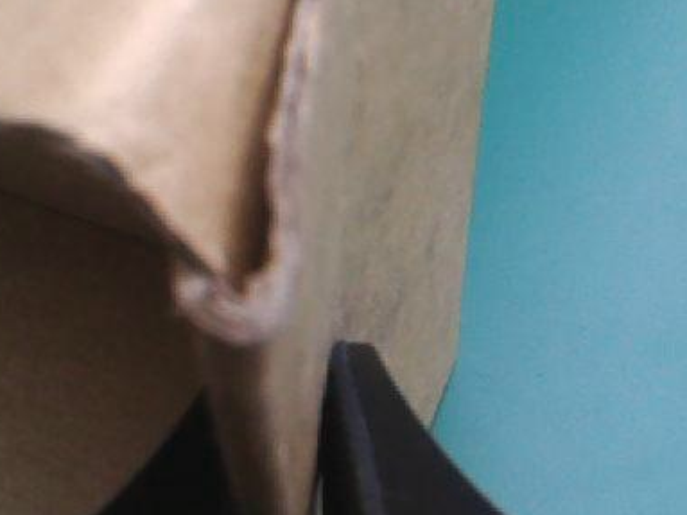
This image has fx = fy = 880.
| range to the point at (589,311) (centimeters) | 25.6 |
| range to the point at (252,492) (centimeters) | 8.3 |
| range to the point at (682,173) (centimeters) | 27.4 |
